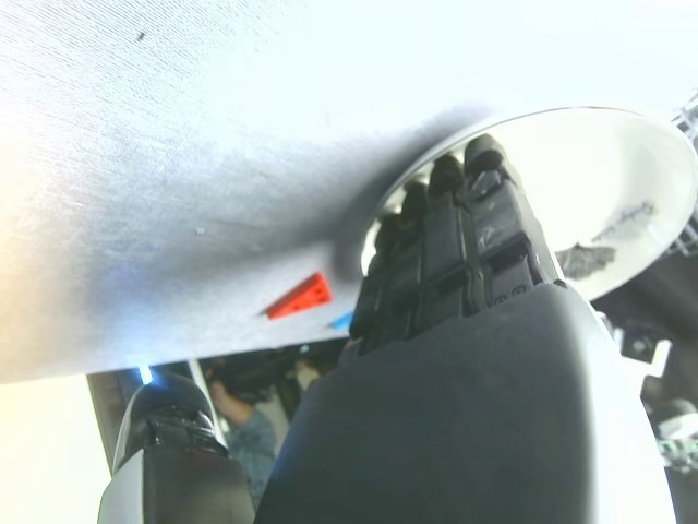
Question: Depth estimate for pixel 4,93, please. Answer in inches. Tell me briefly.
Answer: 2.9 inches.

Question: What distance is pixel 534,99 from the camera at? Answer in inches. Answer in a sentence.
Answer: Its depth is about 5.9 inches.

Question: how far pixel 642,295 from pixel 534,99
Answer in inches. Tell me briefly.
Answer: Somewhere around 32.6 inches.

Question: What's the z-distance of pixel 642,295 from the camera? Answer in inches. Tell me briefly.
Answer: Estimated at 30.8 inches.

